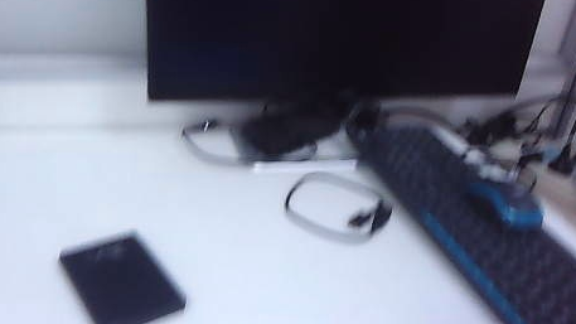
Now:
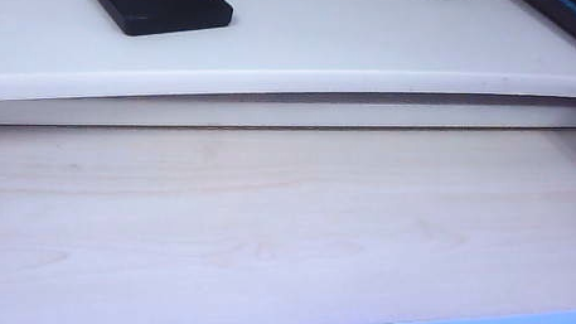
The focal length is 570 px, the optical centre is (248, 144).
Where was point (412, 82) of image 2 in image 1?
out of view
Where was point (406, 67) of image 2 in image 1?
out of view
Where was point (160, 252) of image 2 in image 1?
out of view
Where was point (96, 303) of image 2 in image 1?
out of view
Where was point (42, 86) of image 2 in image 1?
out of view
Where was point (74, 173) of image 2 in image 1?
out of view
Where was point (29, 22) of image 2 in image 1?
out of view
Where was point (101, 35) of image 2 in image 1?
out of view
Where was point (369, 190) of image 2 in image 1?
out of view
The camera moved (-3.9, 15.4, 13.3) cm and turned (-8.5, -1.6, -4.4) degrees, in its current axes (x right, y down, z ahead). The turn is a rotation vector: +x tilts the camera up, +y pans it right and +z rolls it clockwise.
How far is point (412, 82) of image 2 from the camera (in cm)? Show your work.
In image 1: out of view, so can't triangulate
Depth by eye ≈ 39.7 cm
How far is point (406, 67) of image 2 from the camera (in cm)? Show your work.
In image 1: out of view, so can't triangulate
Depth by eye ≈ 39.9 cm
